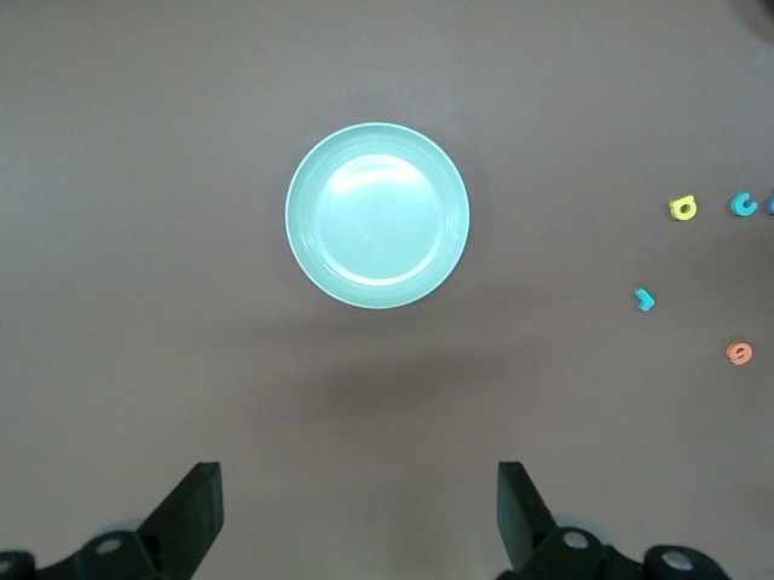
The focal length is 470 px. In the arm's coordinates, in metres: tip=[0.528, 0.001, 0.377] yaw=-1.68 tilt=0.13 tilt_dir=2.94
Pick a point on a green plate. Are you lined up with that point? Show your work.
Green plate: pixel (377, 214)
Where the gripper would land: (385, 278)
Offset right in the image ≈ -0.007 m
Offset up in the image ≈ 0.072 m
Image right, in the arm's axes = (cos(yaw), sin(yaw)) = (cos(-1.68), sin(-1.68)) = (-0.109, -0.994)
Image up, in the arm's axes = (-sin(yaw), cos(yaw)) = (0.994, -0.109)
Move = offset right * image right + offset up * image up = -0.007 * (-0.109, -0.994) + 0.072 * (0.994, -0.109) = (0.072, -0.001) m
New position = tip + move = (0.528, 0.001) + (0.072, -0.001) = (0.600, 0.000) m
Length of the move = sqrt(0.072^2 + (-0.001)^2) = 0.072 m
Lined up (within 0.02 m)? 0.072 >= 0.02, so no
